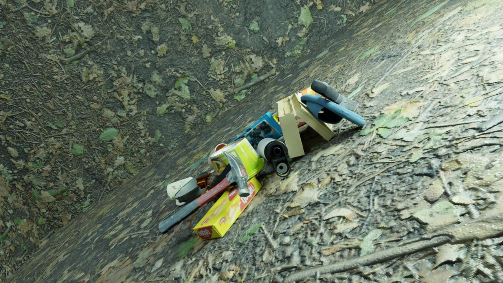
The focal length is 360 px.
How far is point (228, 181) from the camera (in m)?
0.94
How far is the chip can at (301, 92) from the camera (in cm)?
135.2
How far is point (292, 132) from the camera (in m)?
1.02
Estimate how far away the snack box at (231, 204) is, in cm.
95.3
